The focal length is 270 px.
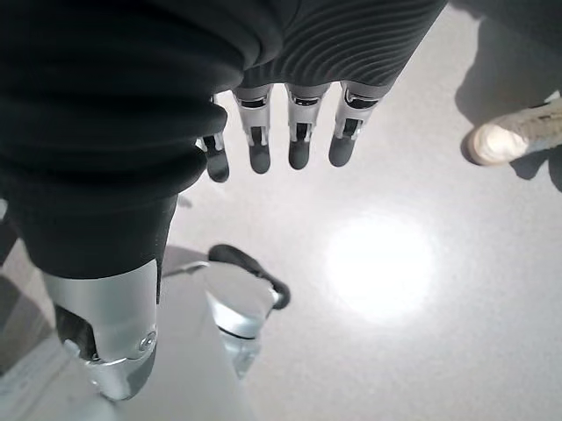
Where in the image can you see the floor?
(378, 262)

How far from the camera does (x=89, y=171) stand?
0.206 feet

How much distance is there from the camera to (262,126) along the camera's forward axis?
15.3 cm

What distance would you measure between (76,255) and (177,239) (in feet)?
1.88

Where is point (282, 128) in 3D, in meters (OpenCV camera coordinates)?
(0.010, -0.191, 0.621)

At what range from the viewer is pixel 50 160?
0.06 m

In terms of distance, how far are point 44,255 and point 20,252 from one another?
2.244 feet

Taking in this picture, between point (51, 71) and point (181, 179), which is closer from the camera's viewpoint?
point (51, 71)

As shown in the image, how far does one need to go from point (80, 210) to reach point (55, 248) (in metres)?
0.01

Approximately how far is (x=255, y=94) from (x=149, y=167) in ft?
0.27

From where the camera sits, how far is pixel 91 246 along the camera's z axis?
7.4 centimetres

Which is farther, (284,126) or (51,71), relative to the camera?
(284,126)

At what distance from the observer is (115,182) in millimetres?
66

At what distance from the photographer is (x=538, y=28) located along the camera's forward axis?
60.3cm

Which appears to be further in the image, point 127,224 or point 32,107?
point 127,224

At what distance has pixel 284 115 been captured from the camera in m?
0.62

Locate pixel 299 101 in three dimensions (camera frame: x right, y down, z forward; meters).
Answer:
(0.011, -0.058, 0.141)

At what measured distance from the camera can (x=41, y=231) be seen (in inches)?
2.64
